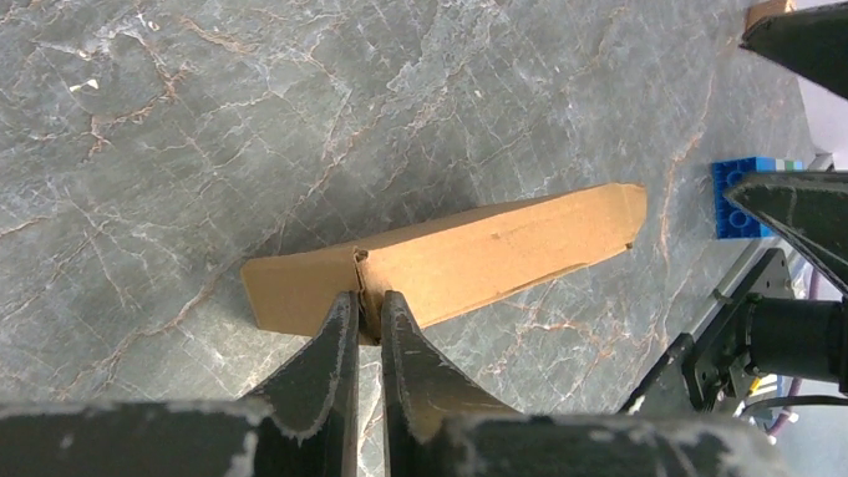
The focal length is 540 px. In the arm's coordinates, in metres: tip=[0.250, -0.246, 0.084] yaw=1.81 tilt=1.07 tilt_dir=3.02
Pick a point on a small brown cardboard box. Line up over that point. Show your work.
Small brown cardboard box: at (458, 260)
Spot straight below the gripper: (310, 301)
Error right in the picture: about 0.030 m
Error up in the picture: about 0.013 m
Picture right, in the arm's axes = (cos(yaw), sin(yaw)) = (cos(1.81), sin(1.81)) = (-0.237, 0.972)
Picture up, in the arm's axes = (-sin(yaw), cos(yaw)) = (-0.972, -0.237)
Move = error right * picture right + error up * picture up = 0.030 * (-0.237, 0.972) + 0.013 * (-0.972, -0.237) = (-0.020, 0.026) m
Target = tip + move = (0.250, -0.246) + (-0.020, 0.026) = (0.230, -0.220) m
Distance to move = sqrt((-0.020)^2 + 0.026^2) = 0.033 m
Lined up before moving (within 0.02 m)? 0.033 >= 0.02, so no
